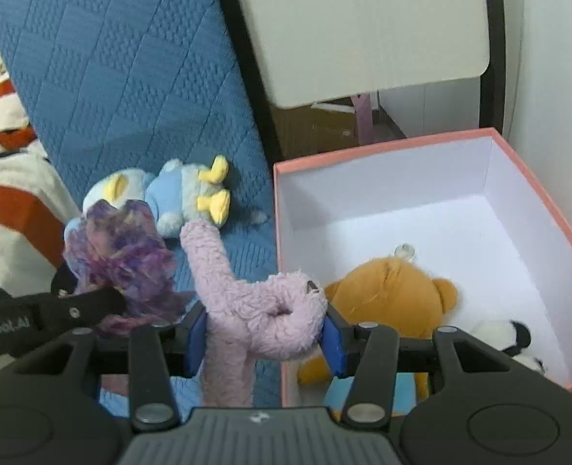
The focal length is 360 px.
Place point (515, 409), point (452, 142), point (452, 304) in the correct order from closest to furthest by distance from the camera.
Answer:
point (515, 409)
point (452, 304)
point (452, 142)

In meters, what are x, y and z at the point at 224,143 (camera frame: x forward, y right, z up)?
(0.446, -0.077, 0.114)

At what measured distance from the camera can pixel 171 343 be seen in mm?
95

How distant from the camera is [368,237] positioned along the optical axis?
0.472 m

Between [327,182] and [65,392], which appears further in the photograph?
[327,182]

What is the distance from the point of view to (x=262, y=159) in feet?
1.492

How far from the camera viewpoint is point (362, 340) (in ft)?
0.330

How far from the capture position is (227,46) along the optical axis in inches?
14.66

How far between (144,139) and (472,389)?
46.0cm

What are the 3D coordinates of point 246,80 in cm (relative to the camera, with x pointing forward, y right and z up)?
(38.5, -4.4, 17.5)

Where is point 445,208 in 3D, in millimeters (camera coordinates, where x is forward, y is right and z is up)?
(479, 228, 35)

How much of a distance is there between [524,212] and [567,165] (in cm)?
12.0

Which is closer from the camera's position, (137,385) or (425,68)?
(137,385)

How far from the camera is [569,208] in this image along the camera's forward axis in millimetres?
407

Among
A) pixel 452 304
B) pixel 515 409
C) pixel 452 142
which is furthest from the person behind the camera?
pixel 452 142

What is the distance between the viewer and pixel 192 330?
105 millimetres

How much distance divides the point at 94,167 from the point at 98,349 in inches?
17.55

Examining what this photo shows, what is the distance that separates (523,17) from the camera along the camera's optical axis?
1.217 ft

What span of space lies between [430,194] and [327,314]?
0.407 m

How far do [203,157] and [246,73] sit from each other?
130 millimetres

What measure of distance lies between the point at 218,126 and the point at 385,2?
0.849 feet

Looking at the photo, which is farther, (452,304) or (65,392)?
(452,304)

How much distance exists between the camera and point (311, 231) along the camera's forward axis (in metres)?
0.481
